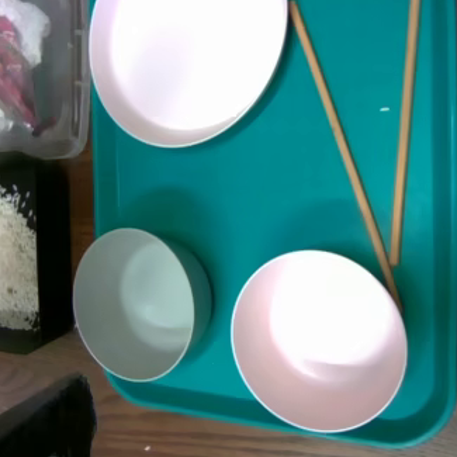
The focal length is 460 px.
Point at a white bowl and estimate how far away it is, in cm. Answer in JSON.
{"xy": [142, 298], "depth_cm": 40.5}
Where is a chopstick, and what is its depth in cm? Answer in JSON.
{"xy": [295, 10], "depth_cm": 33.7}
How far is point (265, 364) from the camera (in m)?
0.335
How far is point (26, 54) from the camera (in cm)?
42.5
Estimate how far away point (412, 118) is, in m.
0.312
